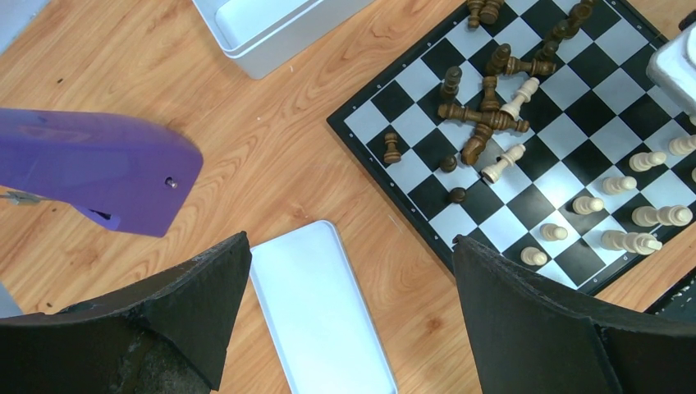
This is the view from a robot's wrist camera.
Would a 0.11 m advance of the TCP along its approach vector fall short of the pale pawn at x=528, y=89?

Yep

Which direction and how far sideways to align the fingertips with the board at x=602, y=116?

Laterally, the board at x=602, y=116 lies away from the gripper tips by 0.225 m to the right.

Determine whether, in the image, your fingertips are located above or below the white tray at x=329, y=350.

In the image, the fingertips are above the white tray at x=329, y=350.

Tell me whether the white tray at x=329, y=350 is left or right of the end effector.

With respect to the fingers, the white tray at x=329, y=350 is located on the left.

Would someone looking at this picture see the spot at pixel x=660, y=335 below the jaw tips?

Yep.

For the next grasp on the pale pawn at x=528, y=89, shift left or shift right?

To center on the pale pawn at x=528, y=89, the arm must translate right.

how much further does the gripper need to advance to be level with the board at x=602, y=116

The along-axis distance from the fingertips to the board at x=602, y=116 works out to 0.178 m.

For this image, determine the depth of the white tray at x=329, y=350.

The camera depth at the white tray at x=329, y=350 is 0.353 m.

